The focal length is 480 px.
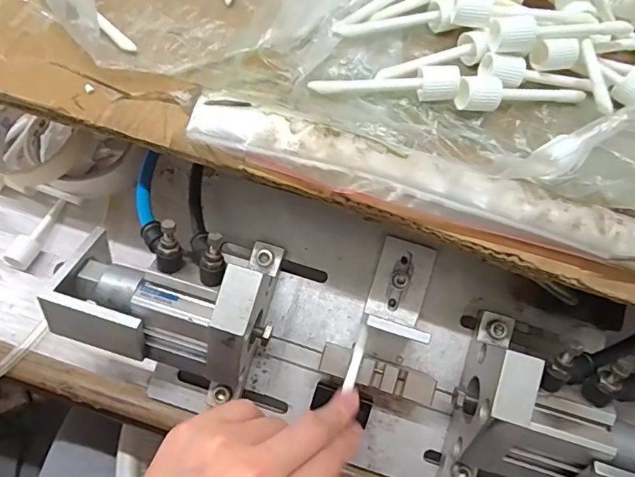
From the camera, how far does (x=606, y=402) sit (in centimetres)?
26.3

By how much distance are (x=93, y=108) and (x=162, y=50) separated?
0.056 metres

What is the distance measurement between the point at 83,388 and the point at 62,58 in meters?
0.215

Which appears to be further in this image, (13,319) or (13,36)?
(13,319)

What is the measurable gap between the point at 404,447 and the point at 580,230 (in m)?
0.177

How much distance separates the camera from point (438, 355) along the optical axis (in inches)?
12.66

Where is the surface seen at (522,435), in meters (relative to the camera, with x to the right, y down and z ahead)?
(0.109, 0.104, 0.256)

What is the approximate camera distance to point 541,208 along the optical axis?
236 mm

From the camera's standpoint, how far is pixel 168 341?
0.941ft

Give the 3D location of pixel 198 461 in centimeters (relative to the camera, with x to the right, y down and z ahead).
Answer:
(-5.1, 9.6, 20.9)

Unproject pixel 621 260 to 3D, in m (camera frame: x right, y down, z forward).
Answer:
(0.146, 0.010, 0.231)

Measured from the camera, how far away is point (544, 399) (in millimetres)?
259

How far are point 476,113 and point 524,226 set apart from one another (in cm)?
7.8

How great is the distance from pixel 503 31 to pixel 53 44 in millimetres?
265

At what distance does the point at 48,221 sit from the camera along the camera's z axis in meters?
0.388

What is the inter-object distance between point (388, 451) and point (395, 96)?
223 millimetres

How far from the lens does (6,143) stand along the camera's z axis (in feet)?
1.339

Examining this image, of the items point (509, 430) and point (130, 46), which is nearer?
point (509, 430)

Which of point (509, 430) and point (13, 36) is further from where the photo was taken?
point (13, 36)

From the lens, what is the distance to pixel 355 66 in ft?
0.926

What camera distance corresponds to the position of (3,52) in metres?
0.290

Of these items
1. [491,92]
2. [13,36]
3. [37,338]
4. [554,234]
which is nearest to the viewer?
[554,234]

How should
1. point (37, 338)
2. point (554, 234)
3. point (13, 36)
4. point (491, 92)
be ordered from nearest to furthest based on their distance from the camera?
point (554, 234) → point (491, 92) → point (13, 36) → point (37, 338)
